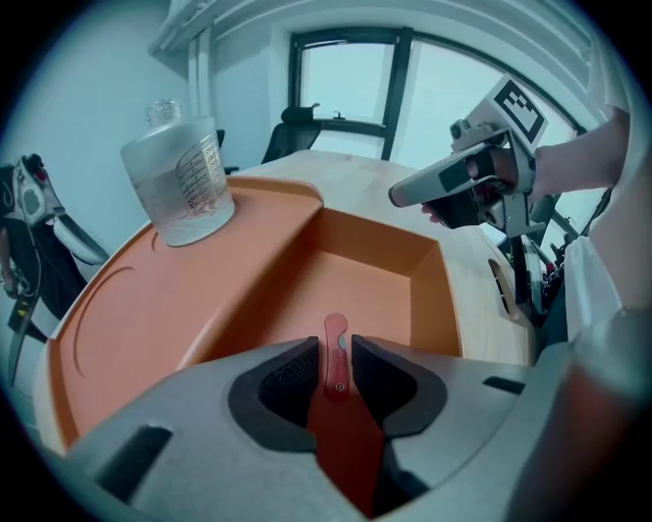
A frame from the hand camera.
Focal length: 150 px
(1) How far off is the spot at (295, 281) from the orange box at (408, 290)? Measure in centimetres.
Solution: 11.5 cm
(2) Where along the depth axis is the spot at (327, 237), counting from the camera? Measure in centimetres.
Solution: 15.7 cm
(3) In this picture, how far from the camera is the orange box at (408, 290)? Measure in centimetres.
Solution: 15.0 cm
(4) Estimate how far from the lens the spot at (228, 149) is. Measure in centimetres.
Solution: 120.4 cm
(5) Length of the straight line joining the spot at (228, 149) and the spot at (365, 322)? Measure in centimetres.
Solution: 193.4 cm
